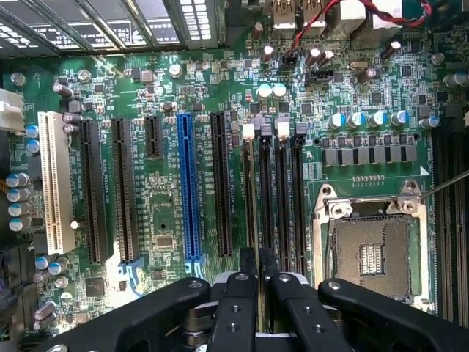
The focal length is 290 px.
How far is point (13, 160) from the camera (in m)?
0.184
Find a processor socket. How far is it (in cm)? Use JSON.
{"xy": [374, 253], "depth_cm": 19.0}
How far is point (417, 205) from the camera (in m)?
0.186
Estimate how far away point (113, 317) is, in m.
0.084
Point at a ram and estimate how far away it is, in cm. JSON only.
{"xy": [249, 198], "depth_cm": 18.8}
